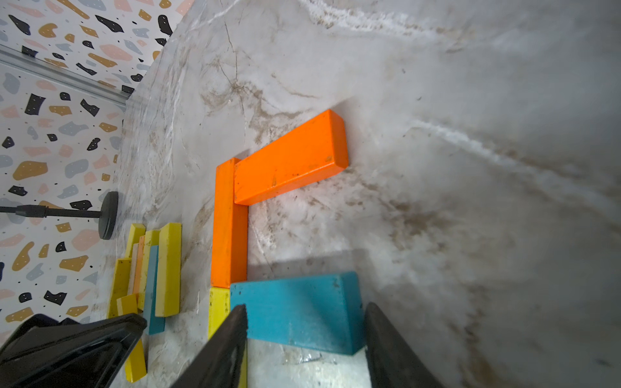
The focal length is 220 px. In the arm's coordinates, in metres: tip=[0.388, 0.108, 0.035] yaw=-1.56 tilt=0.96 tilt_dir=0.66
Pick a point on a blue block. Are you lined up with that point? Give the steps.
Blue block: at (296, 309)
Spot straight below the gripper: (315, 314)
Error right in the picture ≈ -0.012 m
Error up in the picture ≈ 0.000 m
Picture right, in the arm's axes = (cos(yaw), sin(yaw)) = (cos(-1.56), sin(-1.56)) = (0.011, -1.000)
Picture up, in the arm's axes = (-sin(yaw), cos(yaw)) = (1.000, 0.011)
Move = error right × picture right + error up × picture up = -0.012 × (0.011, -1.000) + 0.000 × (1.000, 0.011) = (0.000, 0.012) m
Goal = tip + move = (0.388, 0.108) + (0.000, 0.012) = (0.388, 0.120) m
Distance to move = √(0.000² + 0.012²) = 0.012 m
Lined up (within 0.02 m)? 0.012 < 0.02, so yes
